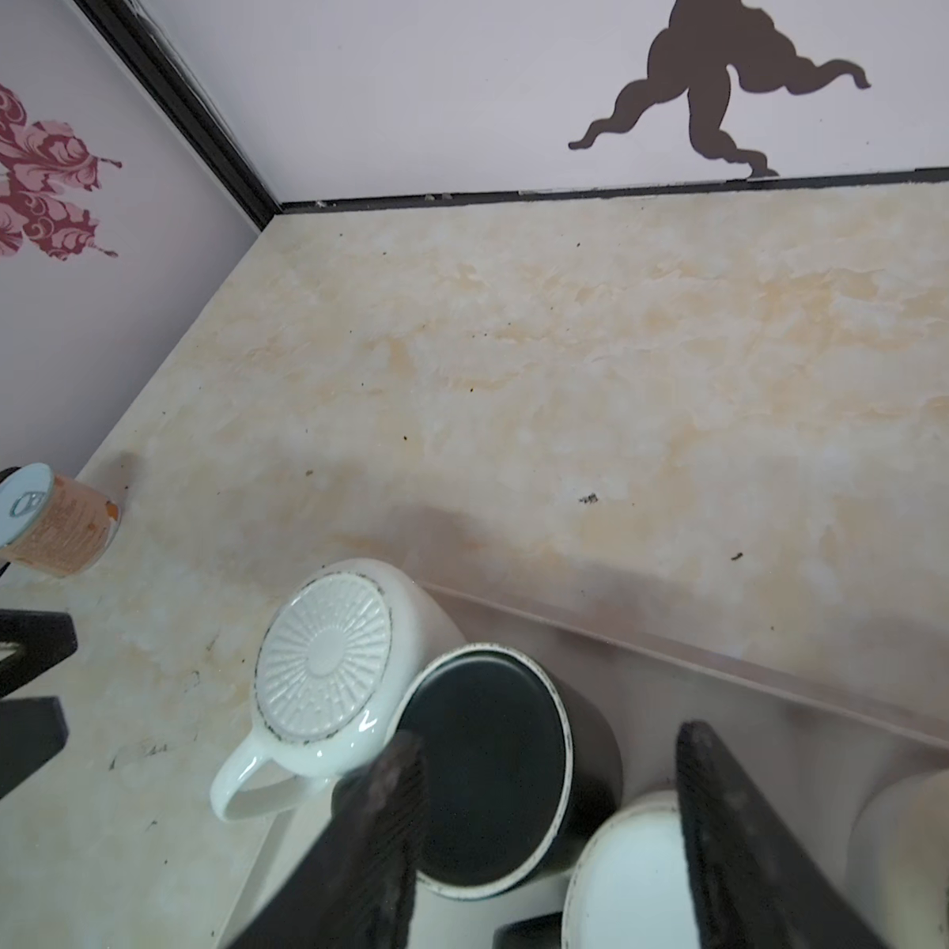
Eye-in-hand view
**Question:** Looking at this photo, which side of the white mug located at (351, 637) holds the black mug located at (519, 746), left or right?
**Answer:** right

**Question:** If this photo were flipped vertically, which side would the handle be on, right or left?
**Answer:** left

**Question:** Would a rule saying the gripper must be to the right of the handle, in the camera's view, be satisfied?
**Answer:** yes

